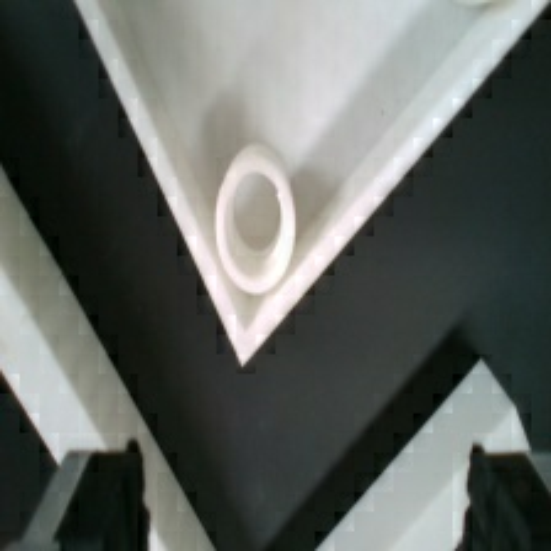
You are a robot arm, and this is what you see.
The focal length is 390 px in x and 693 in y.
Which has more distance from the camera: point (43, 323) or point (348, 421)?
Point (348, 421).
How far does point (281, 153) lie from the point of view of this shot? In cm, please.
18 centimeters.
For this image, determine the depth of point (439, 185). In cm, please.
18 centimeters.
